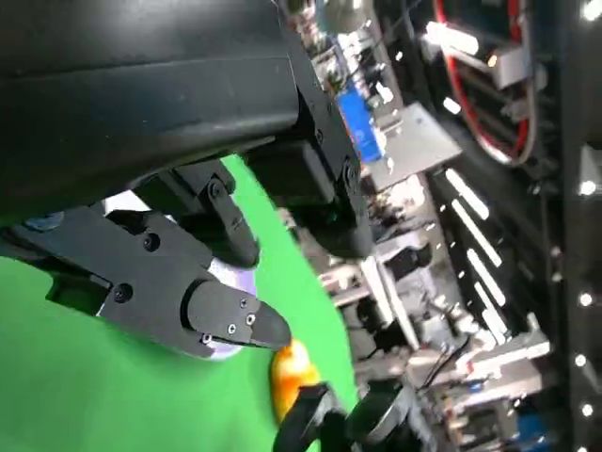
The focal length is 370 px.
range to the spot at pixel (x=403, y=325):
2.8 meters
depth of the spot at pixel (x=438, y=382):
2.6 meters
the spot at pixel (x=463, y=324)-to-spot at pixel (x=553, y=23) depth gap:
1.2 meters
